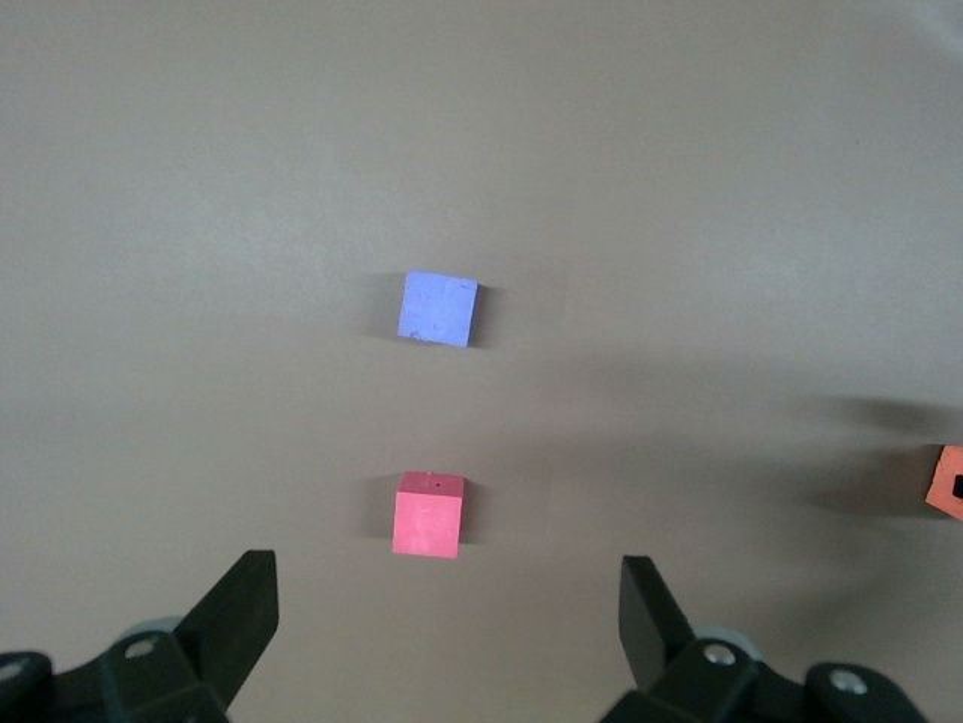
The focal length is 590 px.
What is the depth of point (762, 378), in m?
0.577
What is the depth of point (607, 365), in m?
0.573
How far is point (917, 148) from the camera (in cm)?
55.2
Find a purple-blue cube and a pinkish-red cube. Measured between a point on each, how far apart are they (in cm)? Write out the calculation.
Purple-blue cube: pixel (440, 302), depth: about 50.6 cm
Pinkish-red cube: pixel (429, 497), depth: about 52.7 cm
Difference across the image: about 17.5 cm
Depth difference = 52.7 - 50.6 = 2.1 cm
Straight-line distance = sqrt(difference across the image^2 + depth difference^2) = sqrt(17.5^2 + 2.1^2) = 17.6 cm
